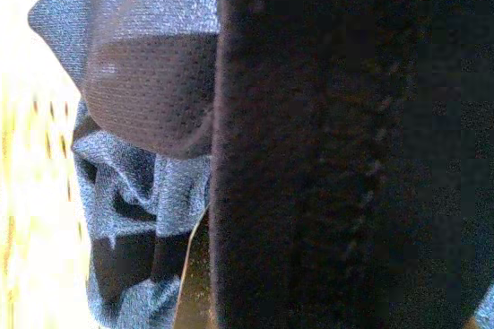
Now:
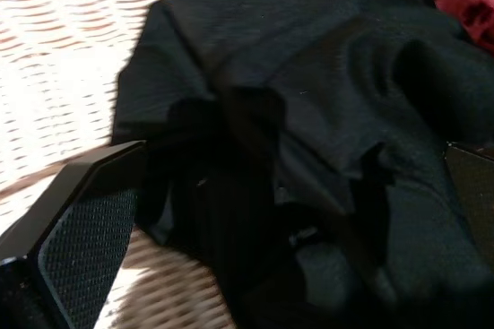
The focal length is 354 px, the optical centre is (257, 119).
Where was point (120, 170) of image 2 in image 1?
on the gripper
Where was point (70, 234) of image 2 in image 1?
on the gripper
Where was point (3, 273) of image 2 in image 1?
on the gripper
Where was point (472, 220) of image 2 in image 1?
on the gripper
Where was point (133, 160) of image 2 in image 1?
on the gripper
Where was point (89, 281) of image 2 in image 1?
on the gripper
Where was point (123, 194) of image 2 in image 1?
on the gripper
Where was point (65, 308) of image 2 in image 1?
on the gripper
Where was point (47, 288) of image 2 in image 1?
on the gripper
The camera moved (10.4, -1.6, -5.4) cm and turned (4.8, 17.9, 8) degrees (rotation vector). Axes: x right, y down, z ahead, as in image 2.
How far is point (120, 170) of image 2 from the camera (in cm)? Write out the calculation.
Match in image 1: it moves with the camera, so can't triangulate
Estimated depth: about 9.2 cm
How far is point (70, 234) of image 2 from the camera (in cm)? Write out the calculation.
Match in image 1: it moves with the camera, so can't triangulate
Estimated depth: about 7.0 cm
